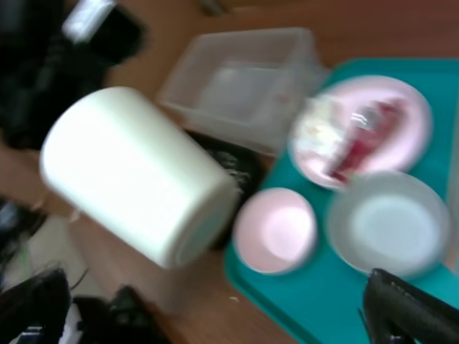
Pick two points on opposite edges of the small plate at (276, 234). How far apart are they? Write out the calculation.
Physical size: about 11.6 cm
Edge pixels: (275, 188), (275, 272)
Size in the image = 272 - 188 = 84 px
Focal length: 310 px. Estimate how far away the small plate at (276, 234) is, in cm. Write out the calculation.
Distance from the camera = focal length * physical size / size in the image = 310 * 11.6 / 84 = 42.8 cm
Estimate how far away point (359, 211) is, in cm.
39.7
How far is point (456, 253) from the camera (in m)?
0.322
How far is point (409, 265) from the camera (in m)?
0.340
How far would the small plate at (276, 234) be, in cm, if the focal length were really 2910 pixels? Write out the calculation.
Distance from the camera = focal length * physical size / size in the image = 2910 * 11.6 / 84 = 401.9 cm
